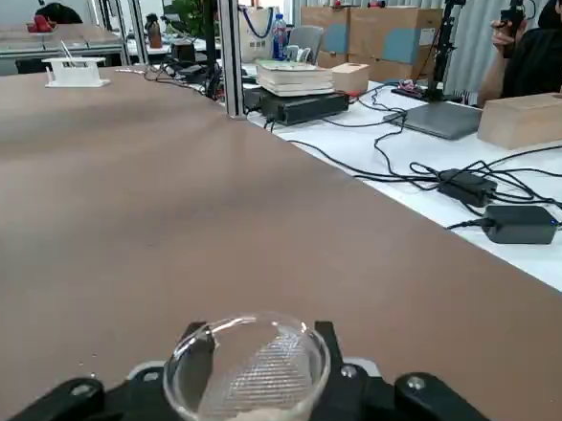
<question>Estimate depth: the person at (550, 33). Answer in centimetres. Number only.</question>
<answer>139.7</answer>
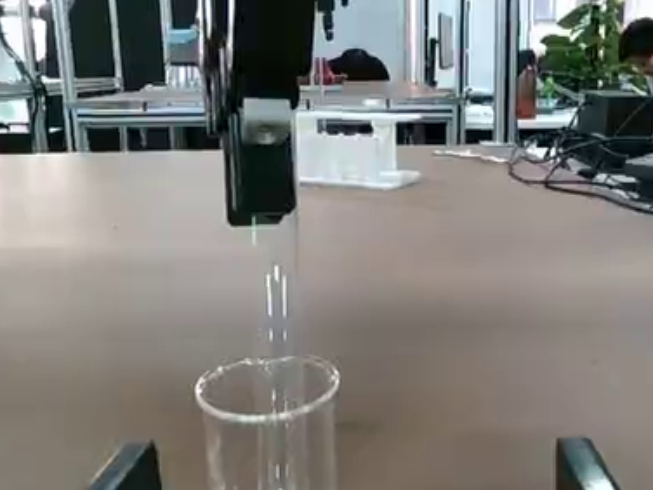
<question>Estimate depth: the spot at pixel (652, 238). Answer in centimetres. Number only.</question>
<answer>63.1</answer>
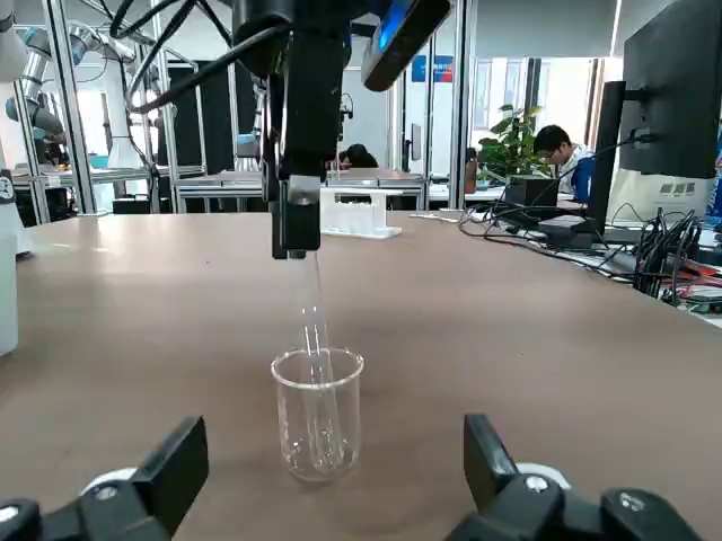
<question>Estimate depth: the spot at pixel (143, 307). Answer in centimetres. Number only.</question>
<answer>50.2</answer>
